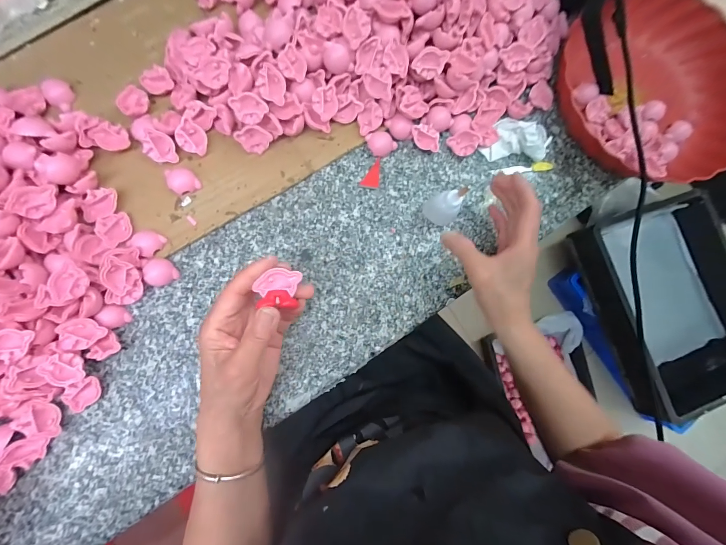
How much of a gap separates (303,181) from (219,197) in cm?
9.2

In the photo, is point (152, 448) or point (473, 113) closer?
point (152, 448)

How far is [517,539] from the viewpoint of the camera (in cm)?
19.4

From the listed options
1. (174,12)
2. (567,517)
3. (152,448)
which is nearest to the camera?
(567,517)

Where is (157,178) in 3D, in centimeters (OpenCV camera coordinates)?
(-21.6, -9.9, 34.3)

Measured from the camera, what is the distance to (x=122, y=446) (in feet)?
1.05

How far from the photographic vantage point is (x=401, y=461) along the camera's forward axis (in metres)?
0.25

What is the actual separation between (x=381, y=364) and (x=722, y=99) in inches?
22.32

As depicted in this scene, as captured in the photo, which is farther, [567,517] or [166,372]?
[166,372]

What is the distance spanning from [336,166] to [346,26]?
0.453ft

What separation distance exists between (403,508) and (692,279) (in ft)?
4.77

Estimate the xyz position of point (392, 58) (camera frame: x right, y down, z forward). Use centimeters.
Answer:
(3.1, -22.4, 34.2)

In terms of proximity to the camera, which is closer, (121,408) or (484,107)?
(121,408)

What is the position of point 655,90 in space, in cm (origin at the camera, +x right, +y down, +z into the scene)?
(40.8, -25.3, 45.6)

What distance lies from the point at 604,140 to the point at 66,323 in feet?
2.05

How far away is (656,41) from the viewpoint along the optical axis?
1.462 ft

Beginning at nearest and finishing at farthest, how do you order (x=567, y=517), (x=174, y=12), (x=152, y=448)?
(x=567, y=517), (x=152, y=448), (x=174, y=12)

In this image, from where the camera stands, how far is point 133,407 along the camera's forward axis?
1.062 feet

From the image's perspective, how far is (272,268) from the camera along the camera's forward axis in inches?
10.51

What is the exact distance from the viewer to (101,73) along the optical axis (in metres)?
0.35

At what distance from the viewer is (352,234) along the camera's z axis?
0.37m

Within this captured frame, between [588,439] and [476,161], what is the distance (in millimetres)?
315

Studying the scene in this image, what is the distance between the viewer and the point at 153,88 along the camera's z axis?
34.4 cm
